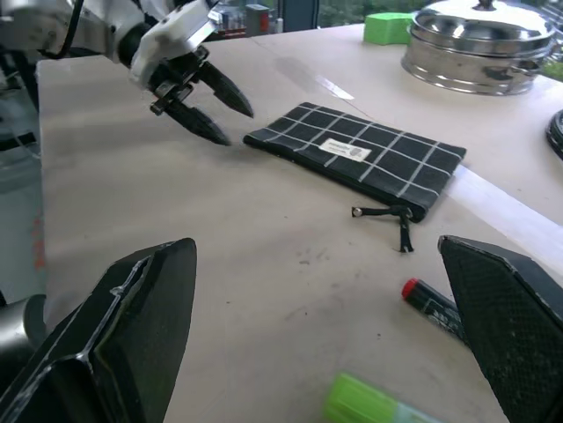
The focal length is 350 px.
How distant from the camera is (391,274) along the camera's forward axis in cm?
25.2

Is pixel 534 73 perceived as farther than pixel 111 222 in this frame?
Yes

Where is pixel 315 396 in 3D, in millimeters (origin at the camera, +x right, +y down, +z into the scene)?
(20, 100, 189)

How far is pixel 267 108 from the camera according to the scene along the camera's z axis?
0.450 m

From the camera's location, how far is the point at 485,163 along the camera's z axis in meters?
0.356

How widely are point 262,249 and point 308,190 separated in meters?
0.084

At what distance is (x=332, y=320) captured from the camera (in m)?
0.224

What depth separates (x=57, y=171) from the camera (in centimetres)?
35.1

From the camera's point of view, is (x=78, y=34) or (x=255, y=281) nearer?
(x=255, y=281)

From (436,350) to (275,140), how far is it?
24.6cm

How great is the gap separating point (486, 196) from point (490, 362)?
0.284m

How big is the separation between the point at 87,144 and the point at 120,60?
10.7 centimetres

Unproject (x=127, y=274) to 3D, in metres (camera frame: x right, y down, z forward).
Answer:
(-0.031, 0.013, 0.071)

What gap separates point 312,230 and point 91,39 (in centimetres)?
26.8

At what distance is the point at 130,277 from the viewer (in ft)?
0.231

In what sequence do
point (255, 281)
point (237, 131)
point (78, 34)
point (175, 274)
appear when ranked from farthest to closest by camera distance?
1. point (237, 131)
2. point (78, 34)
3. point (255, 281)
4. point (175, 274)

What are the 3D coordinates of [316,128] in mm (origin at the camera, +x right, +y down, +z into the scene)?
(43, -94, 390)

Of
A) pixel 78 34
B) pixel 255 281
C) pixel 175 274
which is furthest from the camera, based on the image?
pixel 78 34

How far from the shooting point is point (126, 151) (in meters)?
0.374

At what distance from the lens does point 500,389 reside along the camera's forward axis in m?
0.075

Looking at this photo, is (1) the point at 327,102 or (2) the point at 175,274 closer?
(2) the point at 175,274

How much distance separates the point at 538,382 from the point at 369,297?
0.176 metres

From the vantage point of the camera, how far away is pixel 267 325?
0.221m
